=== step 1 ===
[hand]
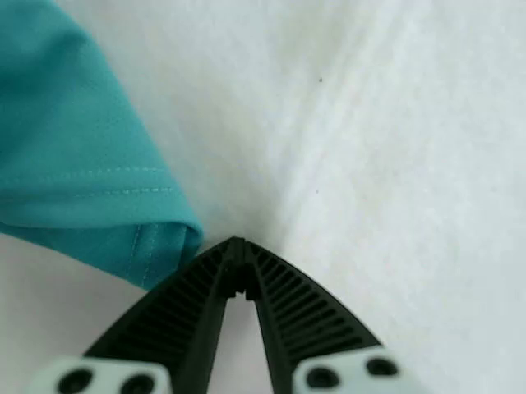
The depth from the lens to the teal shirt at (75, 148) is 11 cm.
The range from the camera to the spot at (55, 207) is 11 cm.
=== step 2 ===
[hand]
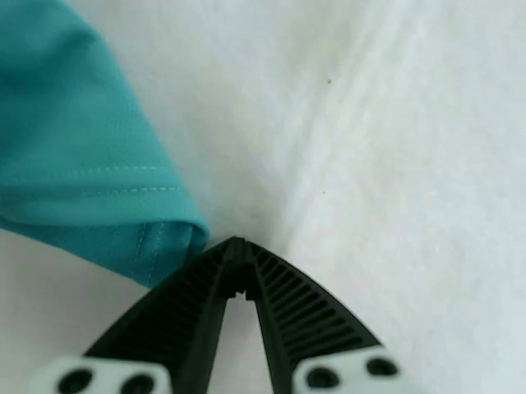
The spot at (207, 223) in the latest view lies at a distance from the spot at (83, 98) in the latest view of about 6 cm.
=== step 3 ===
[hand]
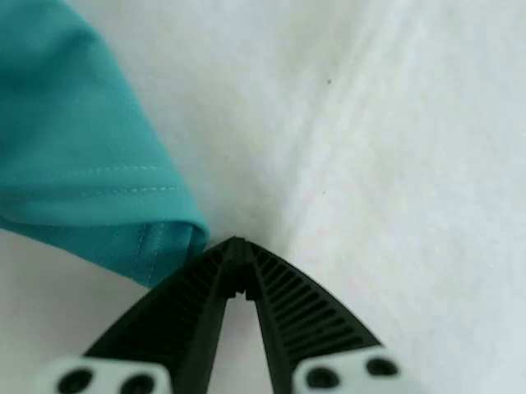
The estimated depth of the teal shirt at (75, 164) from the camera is 11 cm.
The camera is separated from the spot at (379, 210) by 13 cm.
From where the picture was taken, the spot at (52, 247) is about 14 cm away.
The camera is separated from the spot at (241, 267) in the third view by 11 cm.
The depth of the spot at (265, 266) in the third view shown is 11 cm.
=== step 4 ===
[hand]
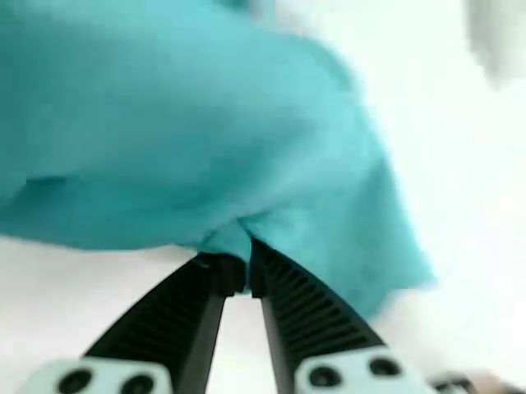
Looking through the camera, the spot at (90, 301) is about 16 cm away.
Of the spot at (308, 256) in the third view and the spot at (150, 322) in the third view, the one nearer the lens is the spot at (150, 322) in the third view.
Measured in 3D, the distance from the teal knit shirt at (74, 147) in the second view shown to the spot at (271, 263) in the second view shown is 7 cm.
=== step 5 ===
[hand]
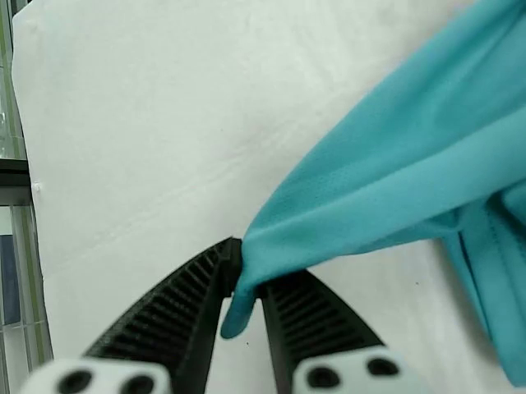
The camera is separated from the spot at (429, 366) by 16 cm.
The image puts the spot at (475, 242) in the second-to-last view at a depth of 16 cm.
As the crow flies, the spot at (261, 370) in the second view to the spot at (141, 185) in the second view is 9 cm.
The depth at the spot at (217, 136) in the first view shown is 13 cm.
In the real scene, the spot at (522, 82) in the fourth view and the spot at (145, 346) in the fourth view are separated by 14 cm, point to point.
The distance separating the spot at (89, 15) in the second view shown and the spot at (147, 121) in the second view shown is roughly 4 cm.
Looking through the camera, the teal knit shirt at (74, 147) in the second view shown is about 11 cm away.
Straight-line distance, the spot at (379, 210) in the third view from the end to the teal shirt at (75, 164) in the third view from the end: 10 cm.
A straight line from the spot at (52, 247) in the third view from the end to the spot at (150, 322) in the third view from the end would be 7 cm long.
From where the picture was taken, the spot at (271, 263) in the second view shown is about 11 cm away.
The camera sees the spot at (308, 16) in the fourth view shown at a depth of 11 cm.
